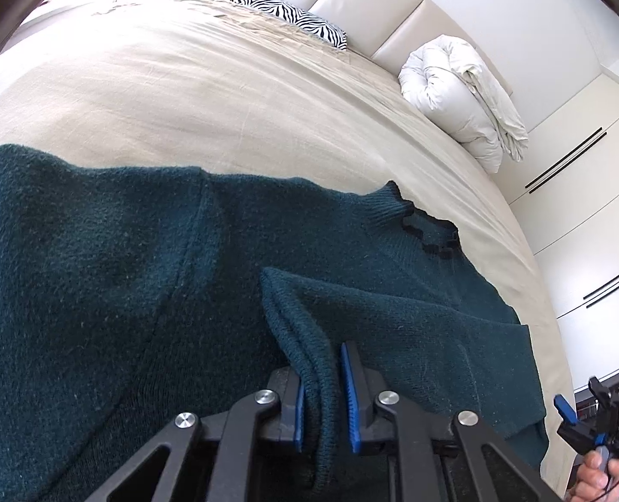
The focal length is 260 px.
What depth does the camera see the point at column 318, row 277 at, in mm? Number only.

135

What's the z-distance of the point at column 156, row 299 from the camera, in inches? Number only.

3.1

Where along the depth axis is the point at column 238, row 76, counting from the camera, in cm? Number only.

23.8

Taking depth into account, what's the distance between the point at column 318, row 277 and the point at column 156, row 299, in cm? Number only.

8.0

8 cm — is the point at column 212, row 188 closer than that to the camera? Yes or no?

no

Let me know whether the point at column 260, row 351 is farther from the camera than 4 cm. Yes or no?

yes

